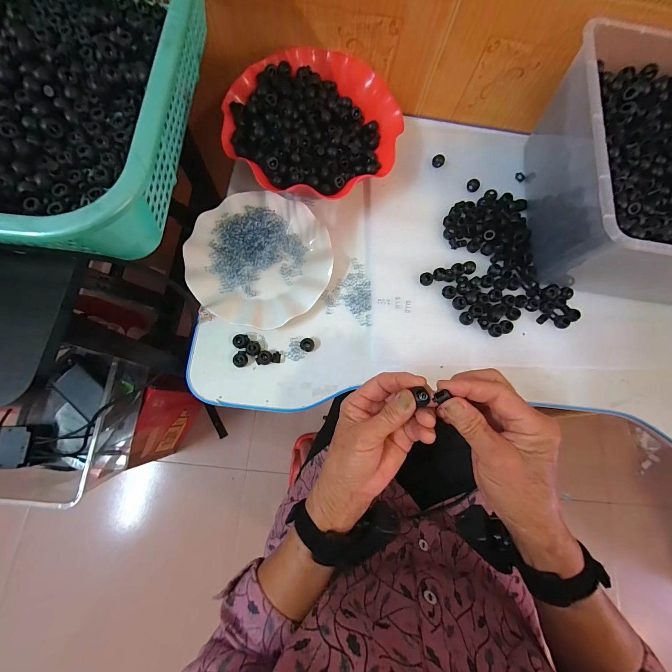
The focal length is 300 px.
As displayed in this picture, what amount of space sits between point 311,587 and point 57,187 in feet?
1.47

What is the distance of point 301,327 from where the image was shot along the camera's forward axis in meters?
0.38

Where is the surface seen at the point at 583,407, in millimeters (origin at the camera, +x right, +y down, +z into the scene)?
(328, 94, 391)

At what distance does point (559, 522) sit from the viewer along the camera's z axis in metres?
0.22

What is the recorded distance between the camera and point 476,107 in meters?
0.47

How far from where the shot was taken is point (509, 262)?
0.41 m

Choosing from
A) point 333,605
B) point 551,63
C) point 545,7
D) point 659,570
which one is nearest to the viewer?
point 333,605

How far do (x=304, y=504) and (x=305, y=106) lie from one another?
48.6 centimetres

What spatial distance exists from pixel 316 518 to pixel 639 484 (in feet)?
4.53

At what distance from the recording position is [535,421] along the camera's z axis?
223 mm

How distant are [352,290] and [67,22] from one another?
17.05 inches

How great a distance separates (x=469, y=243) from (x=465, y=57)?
25.1cm

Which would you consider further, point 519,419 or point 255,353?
point 255,353

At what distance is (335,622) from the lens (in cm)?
24.9

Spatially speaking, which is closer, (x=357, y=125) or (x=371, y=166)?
(x=371, y=166)

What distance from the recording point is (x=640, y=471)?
1.05 meters

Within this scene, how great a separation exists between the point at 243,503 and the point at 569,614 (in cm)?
87.7

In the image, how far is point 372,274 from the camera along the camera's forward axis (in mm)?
407

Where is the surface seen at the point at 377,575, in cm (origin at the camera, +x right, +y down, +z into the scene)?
(4.3, 25.0, 30.8)

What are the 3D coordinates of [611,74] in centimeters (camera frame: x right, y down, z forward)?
(34.6, -32.8, 37.1)

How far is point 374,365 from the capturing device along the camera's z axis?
14.93 inches

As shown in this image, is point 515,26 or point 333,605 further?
point 515,26

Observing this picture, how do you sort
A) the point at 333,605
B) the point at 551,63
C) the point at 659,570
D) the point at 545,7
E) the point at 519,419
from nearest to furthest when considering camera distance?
the point at 519,419
the point at 333,605
the point at 545,7
the point at 551,63
the point at 659,570
